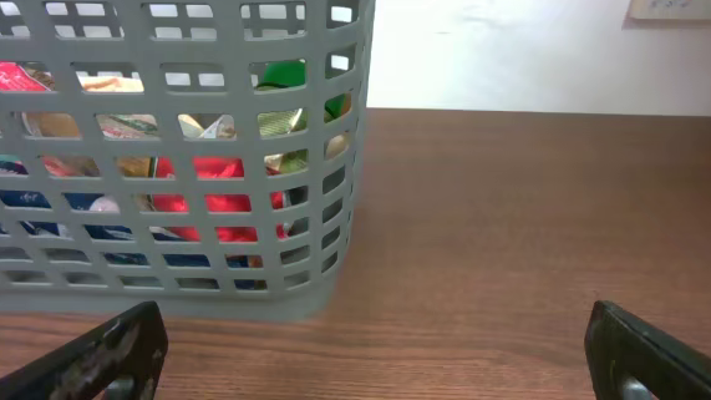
In its own frame, the gripper should go toward the basket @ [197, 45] by 2.8in to the left and 2.0in up.
Looking down the gripper's axis, the fingertips are behind the basket by 3.6in.
